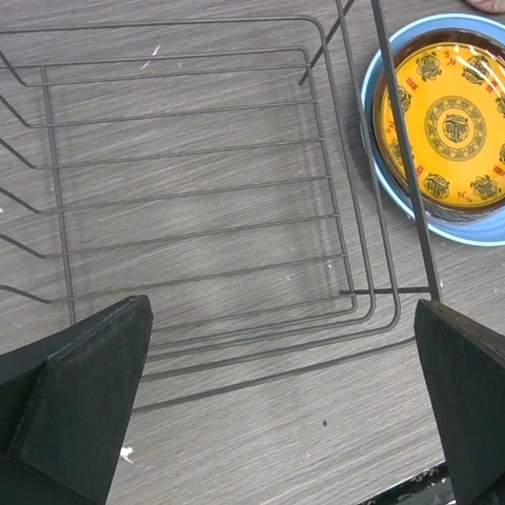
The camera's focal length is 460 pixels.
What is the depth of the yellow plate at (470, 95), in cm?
37.7
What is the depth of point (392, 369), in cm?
35.2
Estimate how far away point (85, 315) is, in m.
0.315
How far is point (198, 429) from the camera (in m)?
0.318
